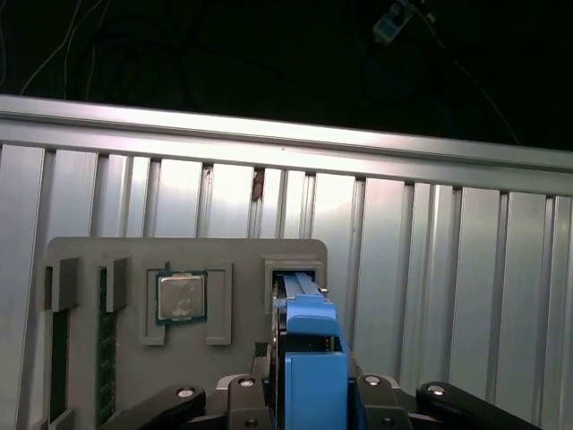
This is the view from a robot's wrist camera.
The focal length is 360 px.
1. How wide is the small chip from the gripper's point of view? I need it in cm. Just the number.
3.3
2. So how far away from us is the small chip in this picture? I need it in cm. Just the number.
25.0
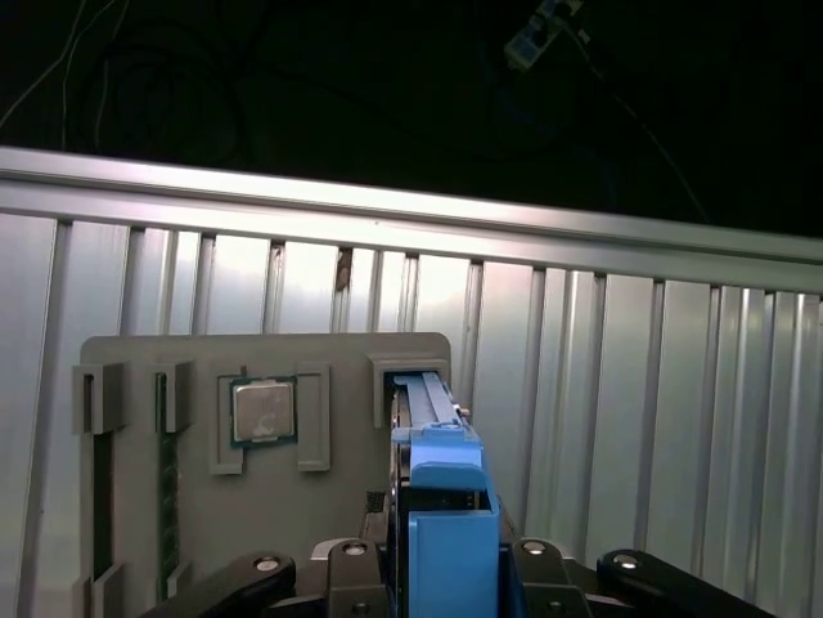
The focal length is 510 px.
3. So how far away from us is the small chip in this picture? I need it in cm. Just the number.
27.8
